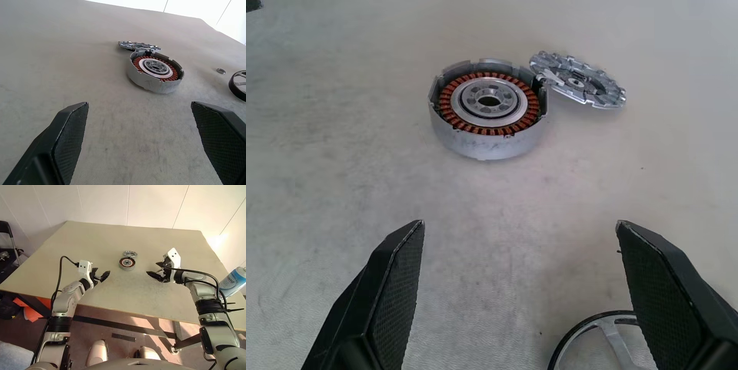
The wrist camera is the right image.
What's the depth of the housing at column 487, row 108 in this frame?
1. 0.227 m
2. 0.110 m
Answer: 1
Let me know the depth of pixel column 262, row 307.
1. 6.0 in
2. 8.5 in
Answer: 1
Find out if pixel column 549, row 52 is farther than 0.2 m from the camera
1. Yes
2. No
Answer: 1
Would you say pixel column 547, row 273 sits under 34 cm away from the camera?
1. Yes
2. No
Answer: 1
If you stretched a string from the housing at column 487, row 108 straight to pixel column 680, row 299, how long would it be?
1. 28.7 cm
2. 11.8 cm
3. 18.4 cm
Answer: 3
